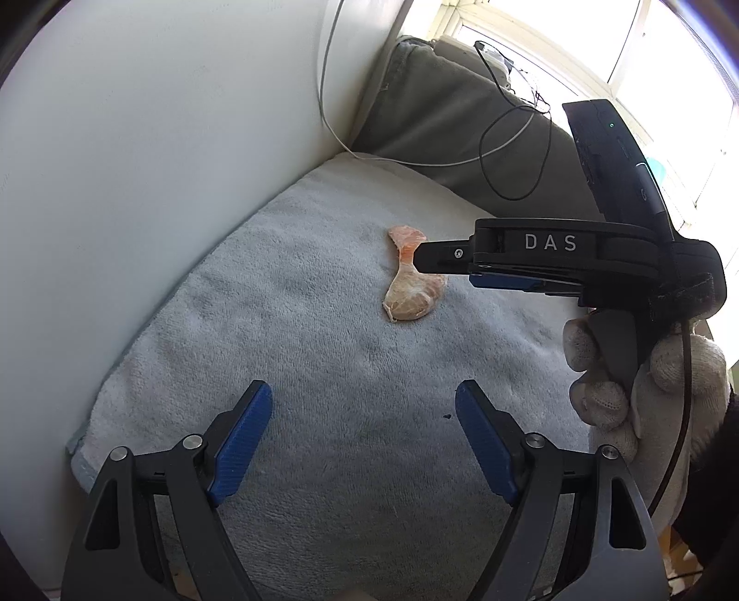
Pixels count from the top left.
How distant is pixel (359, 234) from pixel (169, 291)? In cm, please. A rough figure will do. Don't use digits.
Fifteen centimetres
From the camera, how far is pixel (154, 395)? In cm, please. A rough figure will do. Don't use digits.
Ten centimetres
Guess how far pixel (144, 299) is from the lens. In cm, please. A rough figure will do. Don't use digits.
Twelve centimetres
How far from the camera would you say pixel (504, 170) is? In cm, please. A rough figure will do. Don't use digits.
Thirty-six centimetres
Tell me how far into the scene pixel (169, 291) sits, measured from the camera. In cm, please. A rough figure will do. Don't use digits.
Fourteen centimetres
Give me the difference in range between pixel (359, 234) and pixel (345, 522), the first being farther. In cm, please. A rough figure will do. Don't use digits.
Fourteen centimetres
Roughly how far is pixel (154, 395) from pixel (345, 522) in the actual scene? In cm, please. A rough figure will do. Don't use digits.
Ten centimetres
